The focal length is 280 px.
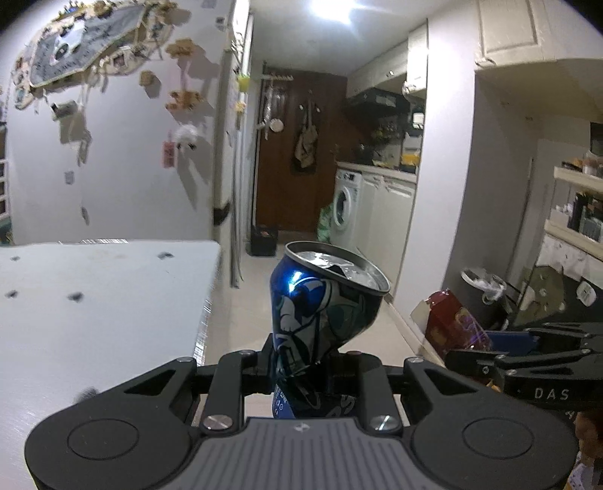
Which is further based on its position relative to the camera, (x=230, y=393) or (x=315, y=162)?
(x=315, y=162)

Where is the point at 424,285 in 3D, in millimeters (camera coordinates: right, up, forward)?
(671, -59, 1430)

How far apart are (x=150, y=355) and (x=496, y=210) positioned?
1434 millimetres

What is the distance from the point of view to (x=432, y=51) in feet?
3.589

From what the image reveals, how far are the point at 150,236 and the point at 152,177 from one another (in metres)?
0.240

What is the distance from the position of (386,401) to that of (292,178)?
317.8 cm

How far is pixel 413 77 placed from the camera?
1.380 meters

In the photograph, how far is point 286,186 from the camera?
306.3 centimetres

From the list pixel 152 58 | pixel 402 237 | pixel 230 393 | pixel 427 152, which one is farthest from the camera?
pixel 402 237

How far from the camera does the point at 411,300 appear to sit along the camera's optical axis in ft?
5.098

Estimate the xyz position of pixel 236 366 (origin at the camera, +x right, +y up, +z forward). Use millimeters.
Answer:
(-23, -32, 94)

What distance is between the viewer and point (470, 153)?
100.1 centimetres

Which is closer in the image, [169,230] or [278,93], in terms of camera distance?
[169,230]

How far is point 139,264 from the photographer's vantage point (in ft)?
1.420

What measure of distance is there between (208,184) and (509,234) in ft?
4.627

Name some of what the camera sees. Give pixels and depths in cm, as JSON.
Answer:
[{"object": "white liner", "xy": [494, 289], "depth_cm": 105.1}, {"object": "white table", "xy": [98, 302], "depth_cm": 31.3}, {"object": "crushed blue soda can", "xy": [324, 313], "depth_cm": 10.1}]

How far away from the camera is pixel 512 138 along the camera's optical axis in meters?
0.959

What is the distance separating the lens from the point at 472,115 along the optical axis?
930 millimetres
